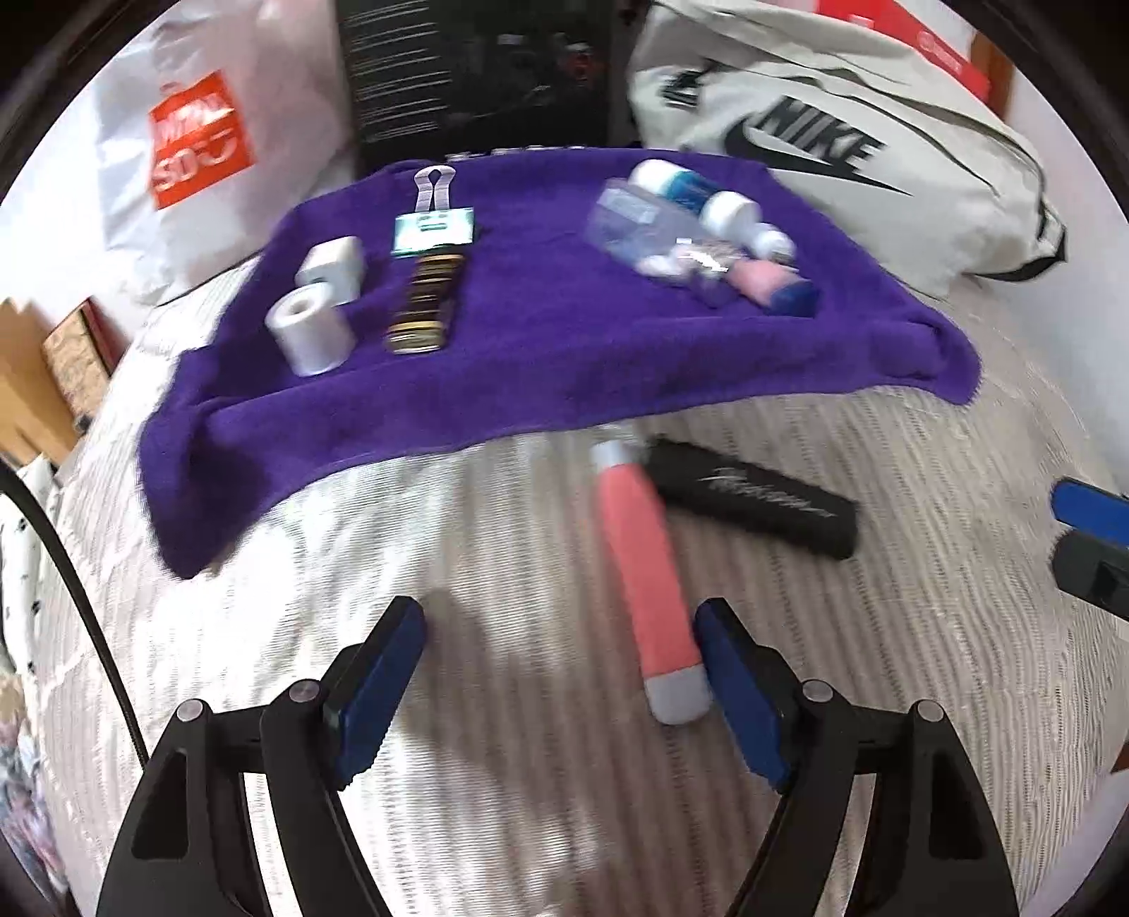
**Judging by the image, how wide do you think the coral pink tube @ [645, 571] is, in metres? Digits only.**
0.017

**Please report the distance between the lens and the coral pink tube @ [645, 571]. [metres] Digits only.**
0.117

